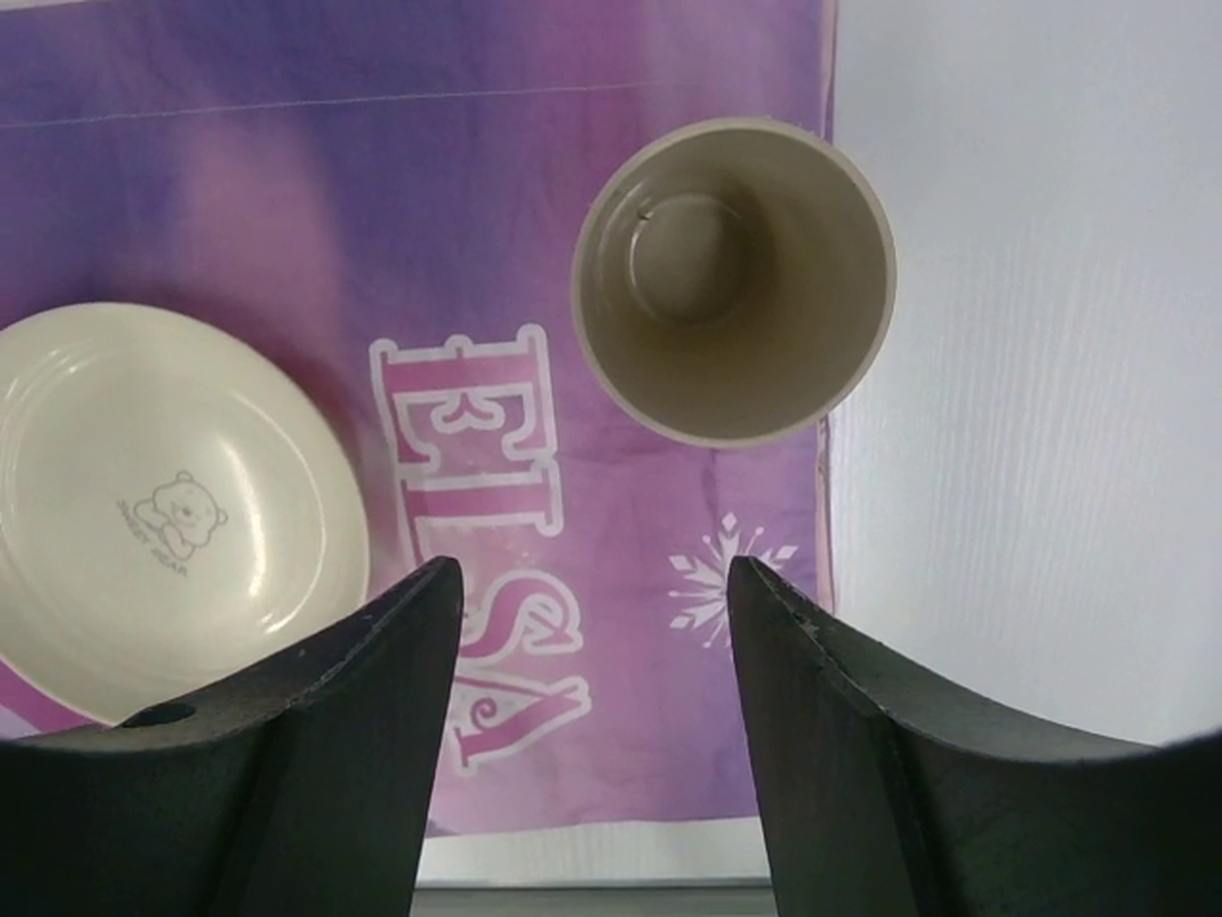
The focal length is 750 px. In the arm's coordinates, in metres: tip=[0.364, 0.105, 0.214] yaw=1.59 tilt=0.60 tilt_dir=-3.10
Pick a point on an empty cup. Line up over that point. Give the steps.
Empty cup: at (736, 277)
Going straight down, the gripper lands at: (603, 395)
Offset right in the picture ≈ 0.056 m
Offset up in the picture ≈ 0.051 m
Picture right, in the arm's axes = (cos(yaw), sin(yaw)) = (cos(1.59), sin(1.59)) = (-0.019, 1.000)
Picture up, in the arm's axes = (-sin(yaw), cos(yaw)) = (-1.000, -0.019)
Move = offset right × picture right + offset up × picture up = 0.056 × (-0.019, 1.000) + 0.051 × (-1.000, -0.019) = (-0.052, 0.055) m
Goal = tip + move = (0.364, 0.105) + (-0.052, 0.055) = (0.312, 0.160) m
Distance to move = √((-0.052)² + 0.055²) = 0.076 m
Lined up before moving (within 0.02 m)? 0.076 ≥ 0.02, so no
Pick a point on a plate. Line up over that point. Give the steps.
Plate: at (172, 516)
Going straight down, the gripper lands at: (603, 395)
Offset right in the picture ≈ -0.204 m
Offset up in the picture ≈ -0.060 m
Picture right, in the arm's axes = (cos(yaw), sin(yaw)) = (cos(1.59), sin(1.59)) = (-0.019, 1.000)
Picture up, in the arm's axes = (-sin(yaw), cos(yaw)) = (-1.000, -0.019)
Move = offset right × picture right + offset up × picture up = -0.204 × (-0.019, 1.000) + (-0.060) × (-1.000, -0.019) = (0.064, -0.203) m
Goal = tip + move = (0.364, 0.105) + (0.064, -0.203) = (0.428, -0.098) m
Distance to move = √(0.064² + (-0.203)²) = 0.213 m
Lined up before moving (within 0.02 m)? 0.213 ≥ 0.02, so no
